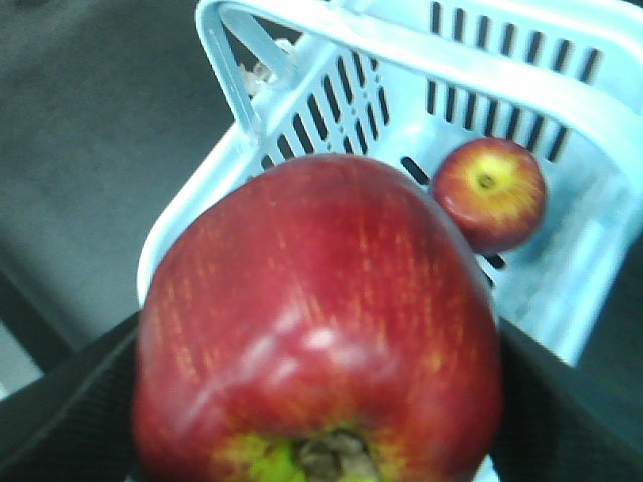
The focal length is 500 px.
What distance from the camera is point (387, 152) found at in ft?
1.351

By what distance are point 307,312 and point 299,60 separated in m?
0.235

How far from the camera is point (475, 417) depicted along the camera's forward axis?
0.078 metres

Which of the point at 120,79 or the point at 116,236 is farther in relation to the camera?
the point at 120,79

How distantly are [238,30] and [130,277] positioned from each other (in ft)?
0.891

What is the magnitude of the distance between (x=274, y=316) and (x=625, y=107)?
151 millimetres

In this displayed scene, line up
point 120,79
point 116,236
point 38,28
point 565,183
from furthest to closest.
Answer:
point 38,28 → point 120,79 → point 116,236 → point 565,183

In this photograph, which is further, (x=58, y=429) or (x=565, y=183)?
(x=565, y=183)

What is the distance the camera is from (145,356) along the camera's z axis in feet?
0.299

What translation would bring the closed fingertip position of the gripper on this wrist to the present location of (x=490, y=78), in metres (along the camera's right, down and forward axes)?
(0.057, -0.080, 0.051)

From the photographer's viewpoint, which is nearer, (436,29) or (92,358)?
(92,358)

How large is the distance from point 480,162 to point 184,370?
0.287 m

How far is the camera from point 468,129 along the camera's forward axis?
392 mm

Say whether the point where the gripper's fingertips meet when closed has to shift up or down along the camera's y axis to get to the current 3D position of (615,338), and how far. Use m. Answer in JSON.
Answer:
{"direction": "down", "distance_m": 0.048}

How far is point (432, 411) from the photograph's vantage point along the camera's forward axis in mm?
85

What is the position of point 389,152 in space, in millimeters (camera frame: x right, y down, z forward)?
(55, -60, 412)

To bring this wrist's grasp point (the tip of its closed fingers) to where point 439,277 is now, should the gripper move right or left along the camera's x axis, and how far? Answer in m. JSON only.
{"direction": "right", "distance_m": 0.021}

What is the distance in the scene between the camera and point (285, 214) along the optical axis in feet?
0.308

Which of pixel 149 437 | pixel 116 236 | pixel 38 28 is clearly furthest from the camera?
pixel 38 28

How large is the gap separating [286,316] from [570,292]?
0.622ft

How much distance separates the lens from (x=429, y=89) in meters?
0.382

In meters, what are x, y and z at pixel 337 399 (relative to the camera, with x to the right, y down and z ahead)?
(0.002, 0.028, 0.080)

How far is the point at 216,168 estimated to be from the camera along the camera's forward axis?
0.282m

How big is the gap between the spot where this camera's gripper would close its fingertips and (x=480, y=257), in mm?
284

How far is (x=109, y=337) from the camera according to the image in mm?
100

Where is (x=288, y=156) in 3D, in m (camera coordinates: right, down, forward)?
(-0.021, -0.044, 0.318)
